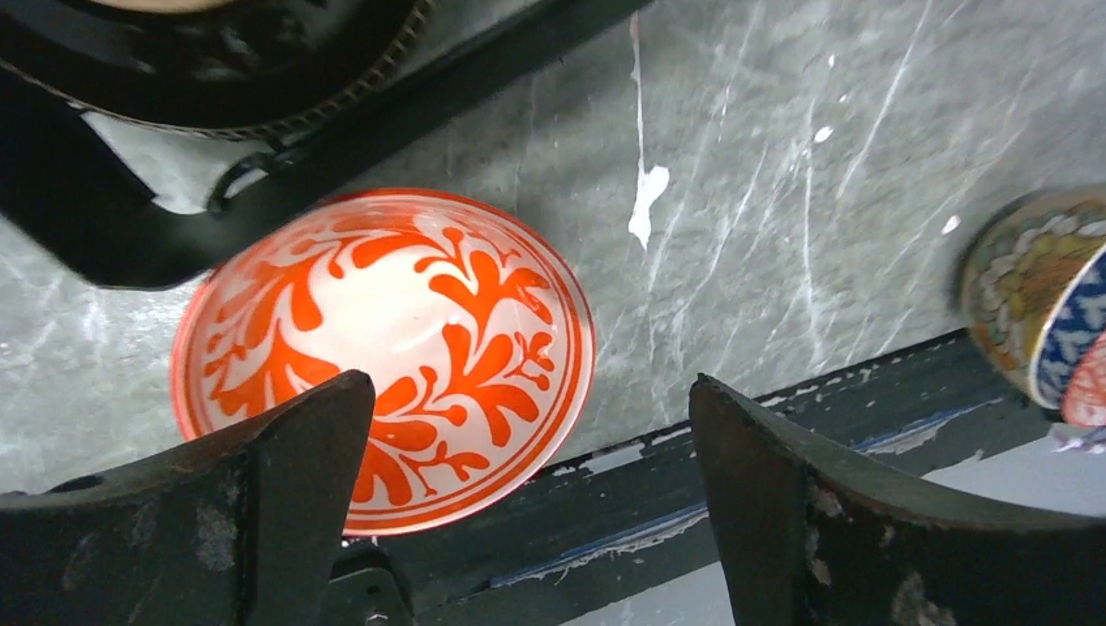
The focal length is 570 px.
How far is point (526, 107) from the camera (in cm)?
19.2
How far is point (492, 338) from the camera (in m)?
0.204
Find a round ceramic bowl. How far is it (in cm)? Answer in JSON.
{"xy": [1034, 254], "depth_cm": 25.2}
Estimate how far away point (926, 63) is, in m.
0.235
